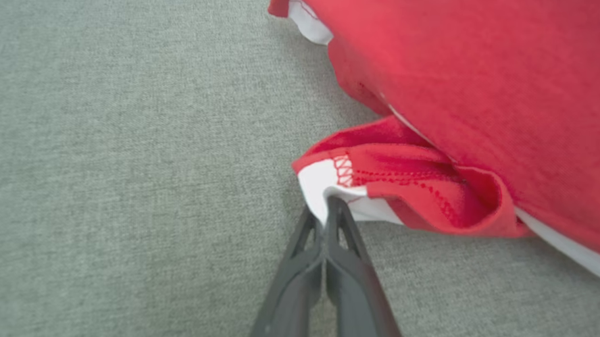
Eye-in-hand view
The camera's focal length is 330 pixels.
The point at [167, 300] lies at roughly 10.0 cm from the camera.
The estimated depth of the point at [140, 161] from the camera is 12.3 cm.
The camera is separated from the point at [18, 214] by 11.0 cm.
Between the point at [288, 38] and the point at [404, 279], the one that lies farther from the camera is the point at [288, 38].
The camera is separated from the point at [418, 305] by 10.4 cm.
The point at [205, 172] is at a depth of 12.2 cm.
